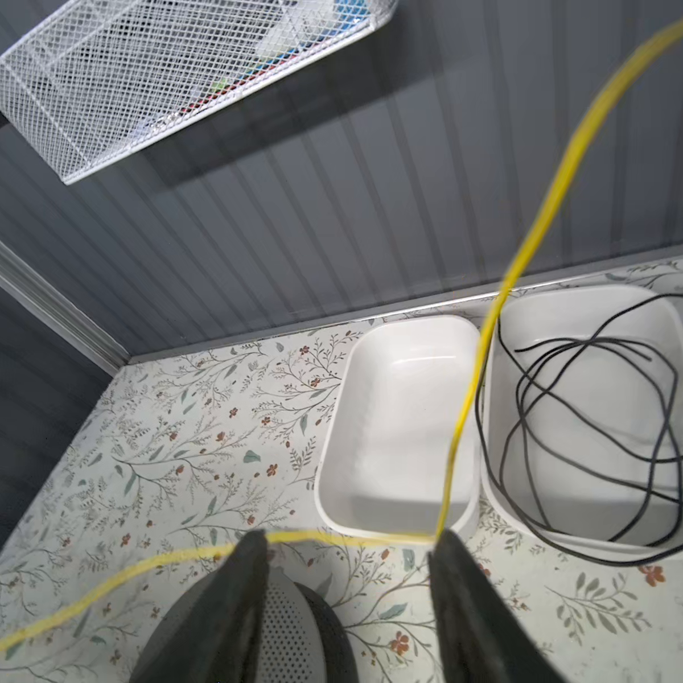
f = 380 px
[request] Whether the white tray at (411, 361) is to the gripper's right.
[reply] Yes.
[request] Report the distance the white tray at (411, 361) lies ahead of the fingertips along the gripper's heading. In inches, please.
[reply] 14.9 in.
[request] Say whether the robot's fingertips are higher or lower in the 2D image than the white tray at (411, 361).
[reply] Lower.
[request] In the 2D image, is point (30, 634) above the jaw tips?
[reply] No.
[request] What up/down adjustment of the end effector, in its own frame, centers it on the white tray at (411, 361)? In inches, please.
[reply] 6.9 in down.
